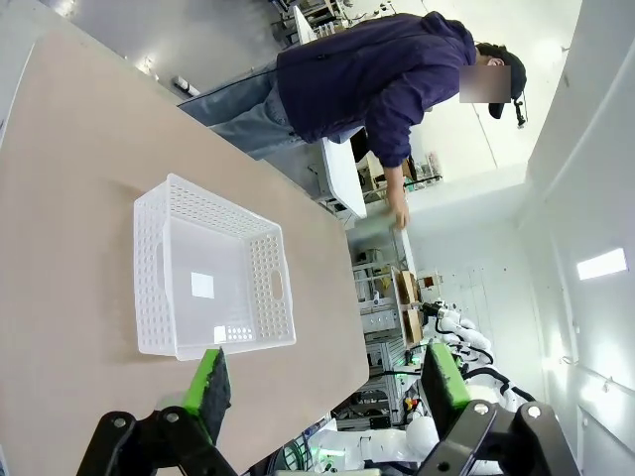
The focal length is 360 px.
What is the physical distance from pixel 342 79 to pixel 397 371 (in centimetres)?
206.9

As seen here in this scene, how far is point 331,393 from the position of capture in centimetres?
86.3

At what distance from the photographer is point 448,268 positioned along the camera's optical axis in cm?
462.1

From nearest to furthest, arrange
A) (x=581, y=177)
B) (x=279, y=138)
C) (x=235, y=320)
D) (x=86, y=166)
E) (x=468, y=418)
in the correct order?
(x=468, y=418)
(x=86, y=166)
(x=235, y=320)
(x=279, y=138)
(x=581, y=177)

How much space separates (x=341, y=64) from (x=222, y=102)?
0.50 meters

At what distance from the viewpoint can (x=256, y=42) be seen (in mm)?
3200

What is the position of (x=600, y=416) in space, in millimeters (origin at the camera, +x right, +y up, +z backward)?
(2893, -1774, -2515)

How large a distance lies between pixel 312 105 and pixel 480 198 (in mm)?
3550

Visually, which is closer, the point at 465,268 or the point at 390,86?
the point at 390,86

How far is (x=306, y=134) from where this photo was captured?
3.980 feet

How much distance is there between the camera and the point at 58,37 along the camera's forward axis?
1.026 ft

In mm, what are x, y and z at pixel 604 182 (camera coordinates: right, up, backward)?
(2351, 493, -2240)

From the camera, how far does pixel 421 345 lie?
2593mm

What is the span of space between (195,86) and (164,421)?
235.2cm

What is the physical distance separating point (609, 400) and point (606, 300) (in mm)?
1011

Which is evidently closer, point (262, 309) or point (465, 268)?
point (262, 309)

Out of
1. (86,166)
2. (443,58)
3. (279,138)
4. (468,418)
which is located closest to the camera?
(468,418)

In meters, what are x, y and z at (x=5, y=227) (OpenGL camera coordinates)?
(-0.293, 0.015, -0.246)

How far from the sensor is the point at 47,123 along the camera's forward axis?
30.3 cm

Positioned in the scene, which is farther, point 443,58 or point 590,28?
point 590,28

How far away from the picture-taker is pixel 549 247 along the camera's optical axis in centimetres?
362.6

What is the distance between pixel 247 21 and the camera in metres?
3.07

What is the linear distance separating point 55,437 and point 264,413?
0.39 metres
